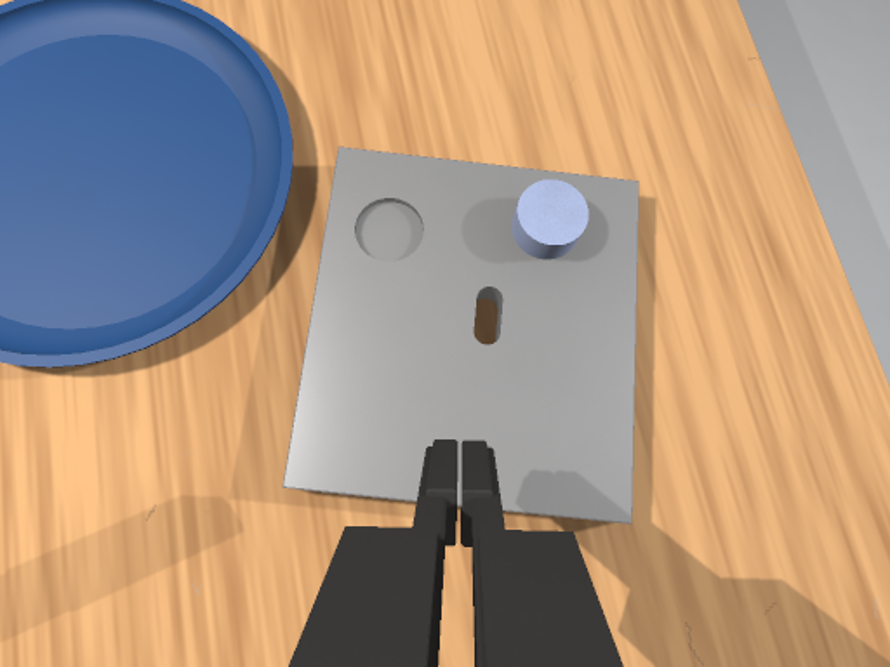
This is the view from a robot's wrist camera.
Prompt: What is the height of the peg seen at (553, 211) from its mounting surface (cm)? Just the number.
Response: 1.3

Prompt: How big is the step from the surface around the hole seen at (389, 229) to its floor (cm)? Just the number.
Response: 0.3

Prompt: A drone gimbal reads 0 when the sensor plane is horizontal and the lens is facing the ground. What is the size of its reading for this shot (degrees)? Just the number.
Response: 15

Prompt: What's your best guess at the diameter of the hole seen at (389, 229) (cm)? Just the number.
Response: 2.5

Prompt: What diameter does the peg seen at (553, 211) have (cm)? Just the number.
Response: 2.5

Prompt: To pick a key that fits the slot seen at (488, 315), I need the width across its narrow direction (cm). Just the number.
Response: 0.9

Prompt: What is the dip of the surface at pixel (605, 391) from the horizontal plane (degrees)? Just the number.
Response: 0

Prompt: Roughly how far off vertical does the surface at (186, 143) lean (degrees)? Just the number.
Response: 90

